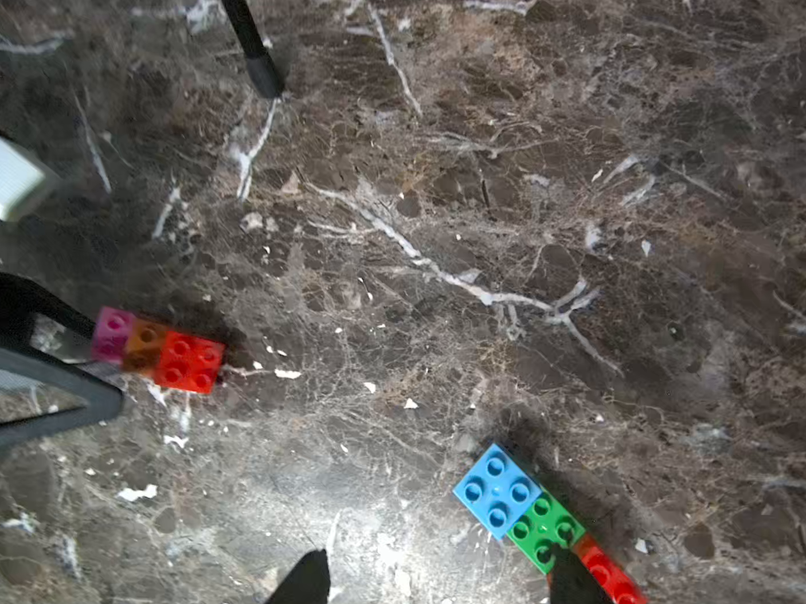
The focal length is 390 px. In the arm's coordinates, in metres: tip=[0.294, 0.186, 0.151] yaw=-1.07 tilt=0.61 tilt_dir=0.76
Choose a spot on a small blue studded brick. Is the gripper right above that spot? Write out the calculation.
Small blue studded brick: at (499, 491)
Where the gripper would land: (471, 484)
Error right in the image ≈ 0.014 m
Error up in the image ≈ -0.004 m
Image right, in the arm's axes = (cos(yaw), sin(yaw)) = (cos(-1.07), sin(-1.07)) = (0.480, -0.877)
Image up, in the arm's axes = (-sin(yaw), cos(yaw)) = (0.877, 0.480)
Move = error right · image right + error up · image up = 0.014 · (0.480, -0.877) + (-0.004) · (0.877, 0.480) = (0.003, -0.014) m
Target = tip + move = (0.294, 0.186) + (0.003, -0.014) = (0.297, 0.172) m
Distance to move = √(0.003² + (-0.014)²) = 0.014 m
Lined up (within 0.02 m)? 0.014 < 0.02, so yes
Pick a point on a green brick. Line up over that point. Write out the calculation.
Green brick: at (544, 525)
Where the gripper would land: (471, 484)
Error right in the image ≈ 0.038 m
Error up in the image ≈ -0.023 m
Image right, in the arm's axes = (cos(yaw), sin(yaw)) = (cos(-1.07), sin(-1.07)) = (0.480, -0.877)
Image up, in the arm's axes = (-sin(yaw), cos(yaw)) = (0.877, 0.480)
Move = error right · image right + error up · image up = 0.038 · (0.480, -0.877) + (-0.023) · (0.877, 0.480) = (-0.002, -0.044) m
Target = tip + move = (0.294, 0.186) + (-0.002, -0.044) = (0.292, 0.142) m
Distance to move = √((-0.002)² + (-0.044)²) = 0.044 m
Lined up already (within 0.02 m)? 0.044 ≥ 0.02, so no
